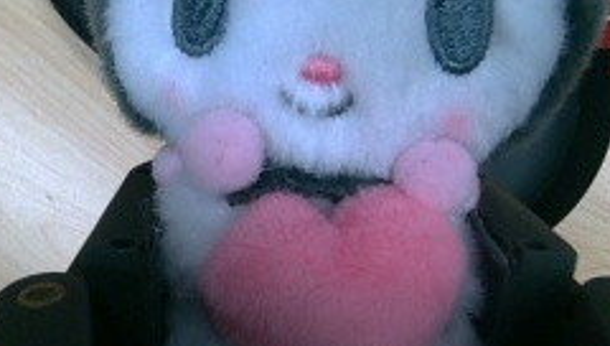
Prompt: How far does the camera sit from the plush toy at (318, 29)? (Unit: m) Answer in a sentence.
Response: The plush toy at (318, 29) lies at roughly 0.073 meters from the camera.

Prompt: In three-dimensional space, how far apart are the plush toy at (318, 29) and the point at (507, 248)? (Unit: m) Answer in a sentence.
Response: From the plush toy at (318, 29) to the point at (507, 248) it is 0.040 meters.

Prompt: What is the distance between the point at (196, 108) and the point at (80, 24), measured point to point? (Unit: m) Answer in a sentence.
Response: The estimated distance from the point at (80, 24) to the point at (196, 108) is 0.207 meters.

Prompt: If you stretched a string from the point at (92, 186) straight to the point at (489, 36), how long would it be? (Unit: m) Answer in a sentence.
Response: The segment joining the point at (92, 186) and the point at (489, 36) has a length of 0.245 meters.

Prompt: At what distance from the camera does the point at (80, 77) appear? (Unit: m) Tell me briefly.
Response: The depth at the point at (80, 77) is 0.271 meters.

